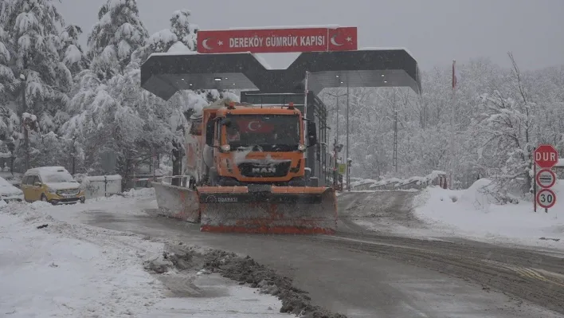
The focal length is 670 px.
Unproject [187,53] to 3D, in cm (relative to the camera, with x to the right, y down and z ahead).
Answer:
(-398, -443, 2841)

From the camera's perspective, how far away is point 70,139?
36.2 m

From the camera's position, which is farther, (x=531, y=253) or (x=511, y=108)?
(x=511, y=108)

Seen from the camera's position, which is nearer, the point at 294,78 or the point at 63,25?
the point at 294,78

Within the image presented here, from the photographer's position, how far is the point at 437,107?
70500 mm

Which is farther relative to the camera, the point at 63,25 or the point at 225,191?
the point at 63,25

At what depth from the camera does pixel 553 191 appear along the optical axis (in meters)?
17.7

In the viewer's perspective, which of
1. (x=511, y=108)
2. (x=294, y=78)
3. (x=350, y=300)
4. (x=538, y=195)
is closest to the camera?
(x=350, y=300)

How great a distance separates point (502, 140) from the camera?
23.2 m

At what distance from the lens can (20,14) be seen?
3716cm

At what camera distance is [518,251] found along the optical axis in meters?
11.7

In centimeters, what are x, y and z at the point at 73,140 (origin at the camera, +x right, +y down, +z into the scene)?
(-1132, -100, 3659)

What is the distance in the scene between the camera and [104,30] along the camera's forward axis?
42.0m

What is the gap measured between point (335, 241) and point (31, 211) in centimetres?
986

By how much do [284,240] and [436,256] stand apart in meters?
3.37

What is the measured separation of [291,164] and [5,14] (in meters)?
29.1

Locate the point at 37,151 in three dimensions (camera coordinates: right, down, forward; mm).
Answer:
(-13900, -408, 38344)

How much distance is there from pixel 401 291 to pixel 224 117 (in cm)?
873

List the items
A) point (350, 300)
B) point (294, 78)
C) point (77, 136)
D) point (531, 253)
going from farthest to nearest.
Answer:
point (77, 136)
point (294, 78)
point (531, 253)
point (350, 300)

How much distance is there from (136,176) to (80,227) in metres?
25.3

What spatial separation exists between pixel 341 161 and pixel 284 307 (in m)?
23.9

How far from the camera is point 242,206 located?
47.9 feet

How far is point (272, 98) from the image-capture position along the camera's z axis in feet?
60.5
